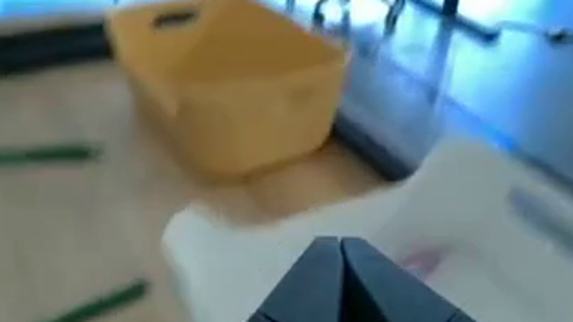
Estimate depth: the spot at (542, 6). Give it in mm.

3451 mm or so.

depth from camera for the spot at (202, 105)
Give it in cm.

39.9 cm, roughly.

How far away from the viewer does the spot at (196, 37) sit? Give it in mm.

577 mm, roughly.

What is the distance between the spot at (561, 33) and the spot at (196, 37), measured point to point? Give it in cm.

They're about 296.8 cm apart.

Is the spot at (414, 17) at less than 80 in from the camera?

no

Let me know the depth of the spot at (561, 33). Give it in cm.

I'd say 306.9 cm.

